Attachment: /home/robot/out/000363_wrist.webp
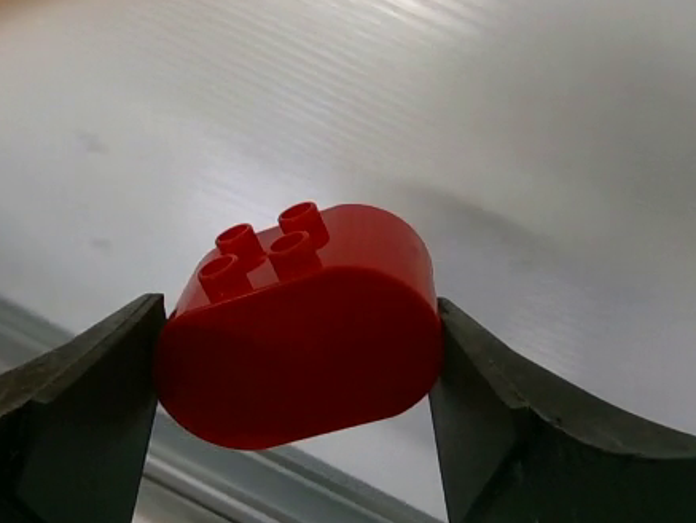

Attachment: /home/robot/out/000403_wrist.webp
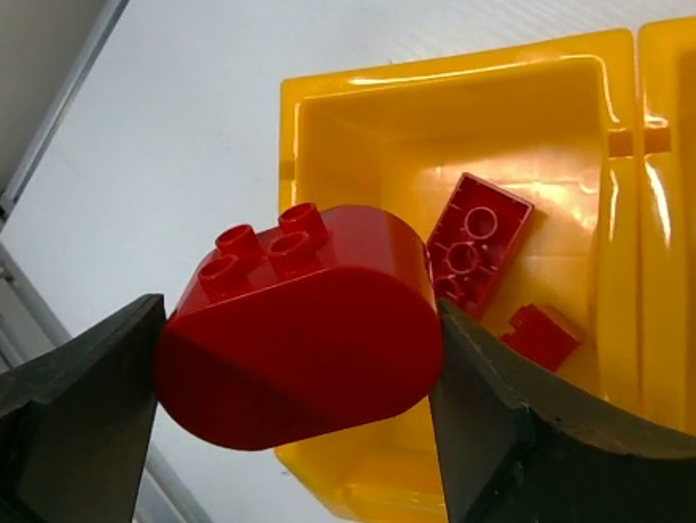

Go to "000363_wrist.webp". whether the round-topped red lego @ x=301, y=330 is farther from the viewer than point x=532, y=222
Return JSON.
{"value": false}

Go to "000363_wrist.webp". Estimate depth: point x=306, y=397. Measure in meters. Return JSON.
{"value_m": 0.131}

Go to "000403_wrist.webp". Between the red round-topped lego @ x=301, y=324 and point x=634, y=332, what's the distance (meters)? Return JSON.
{"value_m": 0.109}

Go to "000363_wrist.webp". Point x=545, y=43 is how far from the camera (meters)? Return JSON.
{"value_m": 0.189}

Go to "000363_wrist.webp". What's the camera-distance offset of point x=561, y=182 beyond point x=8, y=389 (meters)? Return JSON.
{"value_m": 0.114}

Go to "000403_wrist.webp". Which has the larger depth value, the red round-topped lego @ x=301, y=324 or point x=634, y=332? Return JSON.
{"value": "point x=634, y=332"}

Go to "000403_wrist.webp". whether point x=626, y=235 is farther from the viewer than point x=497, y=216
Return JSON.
{"value": false}

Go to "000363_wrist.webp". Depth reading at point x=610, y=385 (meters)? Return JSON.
{"value_m": 0.220}

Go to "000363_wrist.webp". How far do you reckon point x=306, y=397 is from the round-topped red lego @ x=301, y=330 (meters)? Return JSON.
{"value_m": 0.015}

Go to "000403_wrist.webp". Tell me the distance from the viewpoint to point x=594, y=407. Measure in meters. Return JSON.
{"value_m": 0.086}

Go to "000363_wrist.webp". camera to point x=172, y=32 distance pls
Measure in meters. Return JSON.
{"value_m": 0.210}

